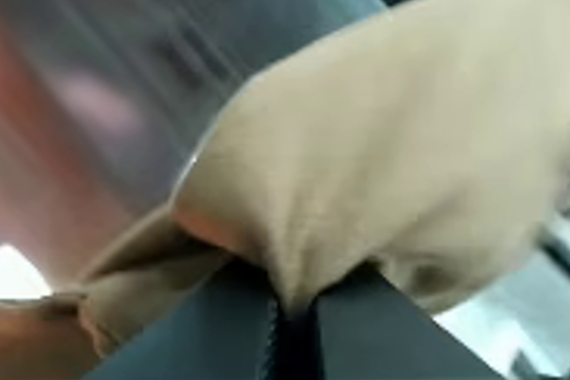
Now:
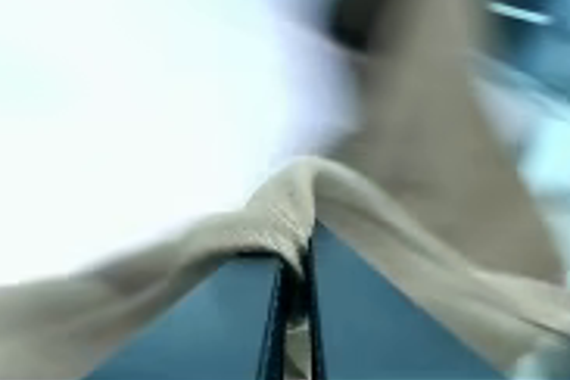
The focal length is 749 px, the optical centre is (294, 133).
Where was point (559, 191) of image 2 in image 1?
[505, 242]
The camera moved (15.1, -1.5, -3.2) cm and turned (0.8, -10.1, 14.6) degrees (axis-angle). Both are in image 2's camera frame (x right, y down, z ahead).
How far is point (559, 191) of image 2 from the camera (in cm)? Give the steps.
In image 1: (505, 242)
Lens distortion: small
Corrected for the turn = (505, 242) rotated by (-0.8, 10.1, -14.6) degrees = (680, 182)
Shift in x = 680 - 559 = 121 px
Pixels from centre = 680 - 294 = 386 px
Depth = (focal length * move right - pixels from centre * move ahead) / shift = (749 * 15.1 - 386 * (-3.2)) / 121 = (11309.9 - (-1235.2)) / 121 = 12545.1 / 121 = 103.7 cm
